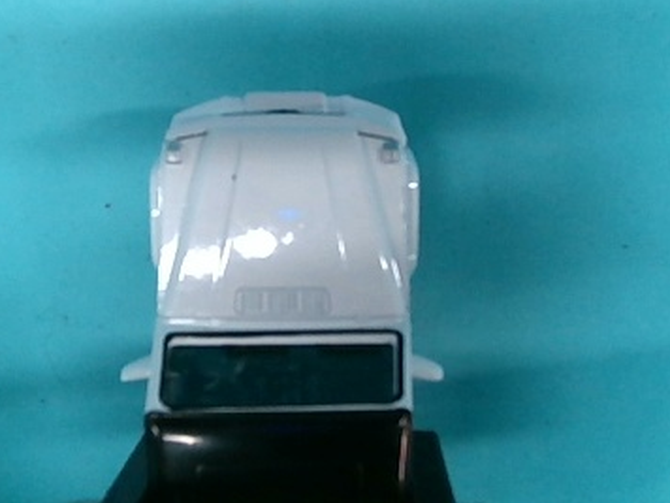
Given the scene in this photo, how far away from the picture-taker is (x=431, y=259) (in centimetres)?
19.0

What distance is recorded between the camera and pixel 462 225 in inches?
7.37

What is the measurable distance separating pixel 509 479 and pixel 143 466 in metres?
0.12

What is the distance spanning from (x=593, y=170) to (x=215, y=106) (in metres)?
0.10

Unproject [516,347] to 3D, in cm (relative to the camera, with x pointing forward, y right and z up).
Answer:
(20.3, 5.0, -2.6)

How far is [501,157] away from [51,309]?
122mm

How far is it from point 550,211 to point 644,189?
2.5 centimetres

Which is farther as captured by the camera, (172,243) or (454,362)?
(454,362)

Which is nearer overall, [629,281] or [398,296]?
[398,296]

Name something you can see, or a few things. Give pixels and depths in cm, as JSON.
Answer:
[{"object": "bin floor", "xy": [526, 16], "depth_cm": 16.7}, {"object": "jeep", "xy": [283, 251], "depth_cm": 12.8}]

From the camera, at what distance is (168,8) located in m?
0.16

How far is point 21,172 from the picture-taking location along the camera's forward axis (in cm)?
17.5

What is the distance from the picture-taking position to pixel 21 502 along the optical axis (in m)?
0.21

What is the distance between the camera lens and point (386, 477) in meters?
0.12

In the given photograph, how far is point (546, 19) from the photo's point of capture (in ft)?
0.55

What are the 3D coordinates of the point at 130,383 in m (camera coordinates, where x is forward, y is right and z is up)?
(0.201, -0.055, -0.036)

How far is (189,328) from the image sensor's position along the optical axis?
12.8 cm

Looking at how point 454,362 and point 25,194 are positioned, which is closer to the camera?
point 25,194
